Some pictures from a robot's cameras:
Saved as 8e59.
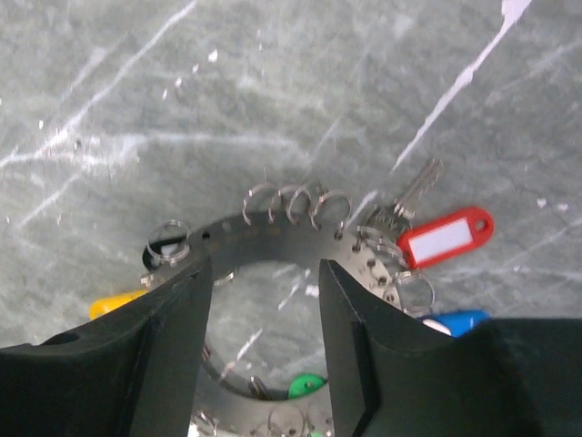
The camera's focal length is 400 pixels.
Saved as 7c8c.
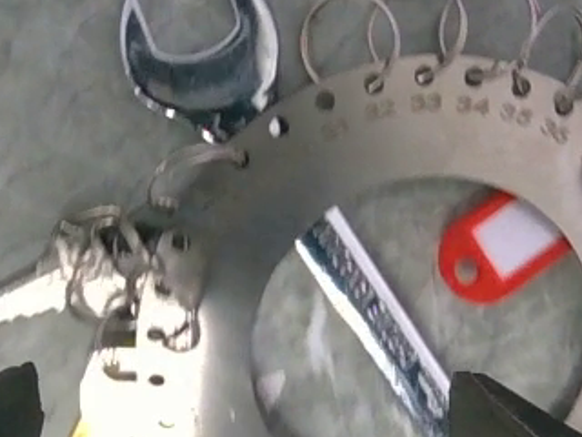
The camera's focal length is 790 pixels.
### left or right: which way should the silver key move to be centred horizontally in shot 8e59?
left

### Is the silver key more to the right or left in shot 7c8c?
left

